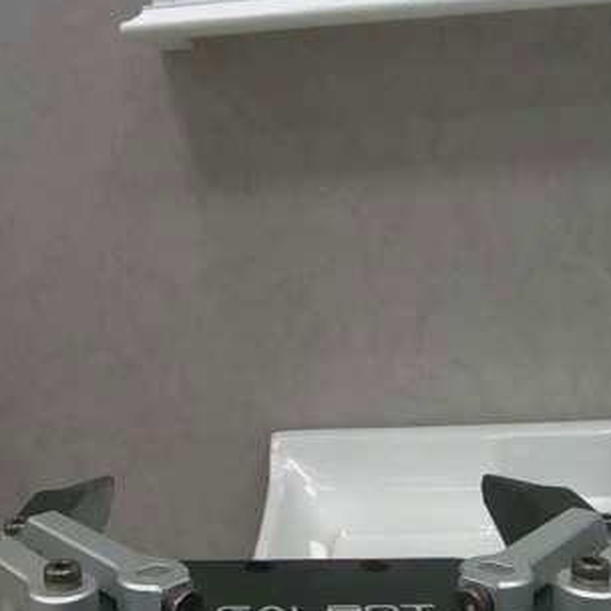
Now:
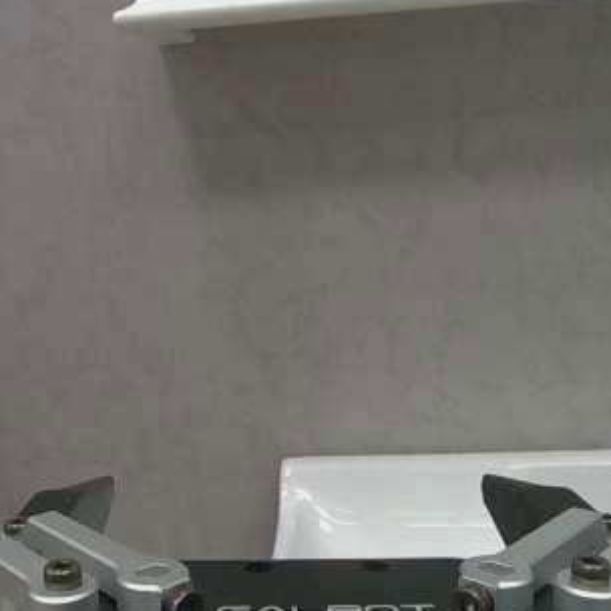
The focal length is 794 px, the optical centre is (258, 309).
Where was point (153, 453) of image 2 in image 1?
[154, 428]
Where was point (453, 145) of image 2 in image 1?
[429, 143]
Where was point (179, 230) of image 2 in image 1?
[179, 221]
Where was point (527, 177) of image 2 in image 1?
[496, 172]
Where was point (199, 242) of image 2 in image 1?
[197, 232]
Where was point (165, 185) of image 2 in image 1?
[166, 180]
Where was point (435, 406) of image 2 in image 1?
[414, 383]
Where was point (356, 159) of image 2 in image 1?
[341, 156]
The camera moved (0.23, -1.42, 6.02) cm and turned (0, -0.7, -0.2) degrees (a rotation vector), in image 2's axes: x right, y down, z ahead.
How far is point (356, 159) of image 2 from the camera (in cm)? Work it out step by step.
Same point in image 1: (341, 156)
Lens distortion: small
Without the rotation = (341, 156) rotated by (0, 0.7, 0.2) degrees = (351, 156)
Shift in x = 351 - 356 = -5 px, too small to triangulate
Depth by eye ≈ 65.5 cm
